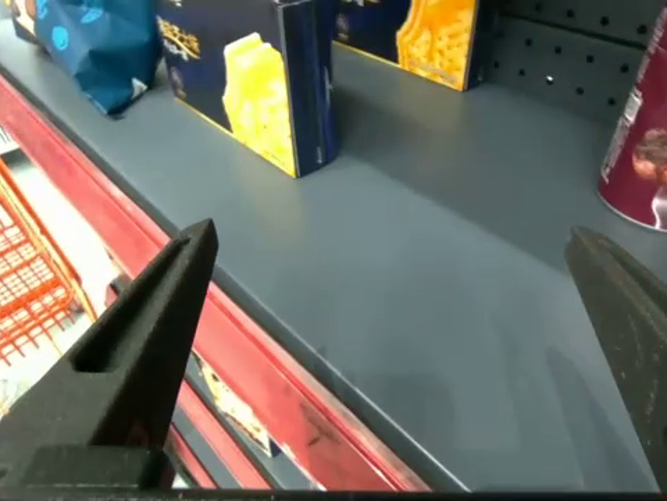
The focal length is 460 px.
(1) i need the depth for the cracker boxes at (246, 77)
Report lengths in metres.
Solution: 0.307 m
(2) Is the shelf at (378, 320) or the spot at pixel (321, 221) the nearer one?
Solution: the shelf at (378, 320)
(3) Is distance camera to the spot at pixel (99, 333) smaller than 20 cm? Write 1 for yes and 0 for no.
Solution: 1
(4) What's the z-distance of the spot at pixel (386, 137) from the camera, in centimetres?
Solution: 35.9 cm
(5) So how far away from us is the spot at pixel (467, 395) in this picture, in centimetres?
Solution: 20.6 cm
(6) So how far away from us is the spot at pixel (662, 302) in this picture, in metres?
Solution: 0.089 m
